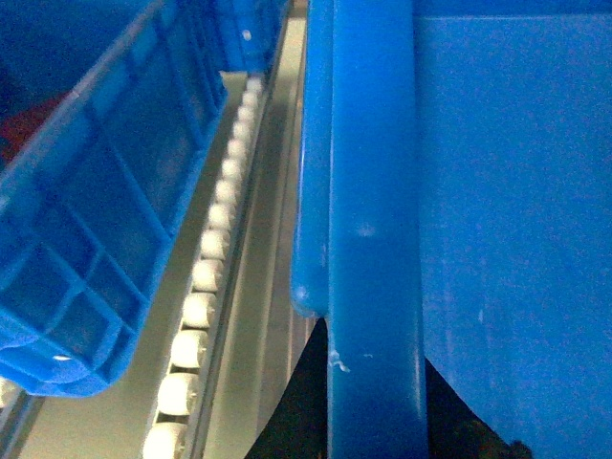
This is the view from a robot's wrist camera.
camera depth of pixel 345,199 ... 66 mm
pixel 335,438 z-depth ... 62 mm
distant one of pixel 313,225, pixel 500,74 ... Pixel 500,74
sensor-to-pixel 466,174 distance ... 236 mm
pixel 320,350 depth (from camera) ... 75 mm
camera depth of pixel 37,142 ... 213 mm
